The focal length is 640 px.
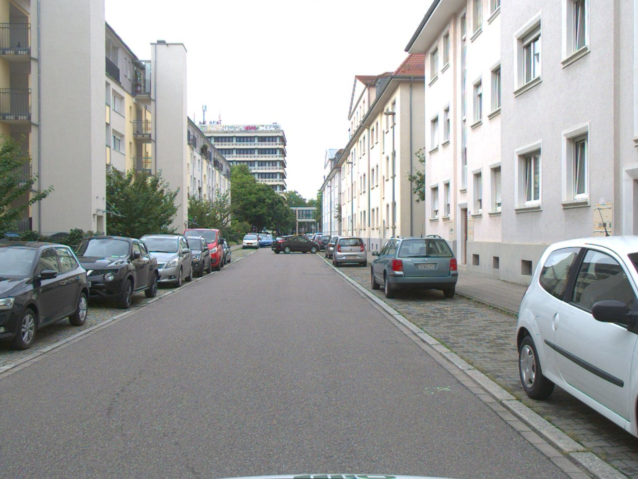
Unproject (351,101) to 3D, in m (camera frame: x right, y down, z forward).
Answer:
(3.24, -13.35, 65.13)

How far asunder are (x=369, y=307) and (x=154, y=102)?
139ft

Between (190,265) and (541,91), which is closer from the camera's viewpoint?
(541,91)

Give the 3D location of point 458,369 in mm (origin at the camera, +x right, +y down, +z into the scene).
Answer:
(1628, 1438, 7545)

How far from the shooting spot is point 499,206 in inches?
846

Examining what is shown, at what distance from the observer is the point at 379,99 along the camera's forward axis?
43.8 metres

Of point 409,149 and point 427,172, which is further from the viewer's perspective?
point 409,149

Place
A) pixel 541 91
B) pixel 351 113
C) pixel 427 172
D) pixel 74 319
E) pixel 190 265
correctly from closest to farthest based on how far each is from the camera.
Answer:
pixel 74 319
pixel 541 91
pixel 190 265
pixel 427 172
pixel 351 113

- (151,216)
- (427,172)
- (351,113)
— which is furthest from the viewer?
(351,113)

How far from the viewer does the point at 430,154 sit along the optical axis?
102 feet

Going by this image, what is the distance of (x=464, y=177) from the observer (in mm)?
25871

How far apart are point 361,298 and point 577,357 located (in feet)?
35.1

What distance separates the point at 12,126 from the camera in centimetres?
2903

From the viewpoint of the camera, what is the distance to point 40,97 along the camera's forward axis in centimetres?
2794

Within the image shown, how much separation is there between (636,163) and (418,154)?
2674cm

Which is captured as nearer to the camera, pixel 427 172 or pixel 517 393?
pixel 517 393

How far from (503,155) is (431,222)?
38.8 ft

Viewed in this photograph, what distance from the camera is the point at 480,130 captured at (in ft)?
74.6

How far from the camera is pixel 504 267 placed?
19.0 m

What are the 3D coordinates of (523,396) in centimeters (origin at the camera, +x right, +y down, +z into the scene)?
(197, 144, 622)

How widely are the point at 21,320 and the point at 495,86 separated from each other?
56.4ft

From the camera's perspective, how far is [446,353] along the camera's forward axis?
27.8 feet

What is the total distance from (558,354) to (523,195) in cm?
1302
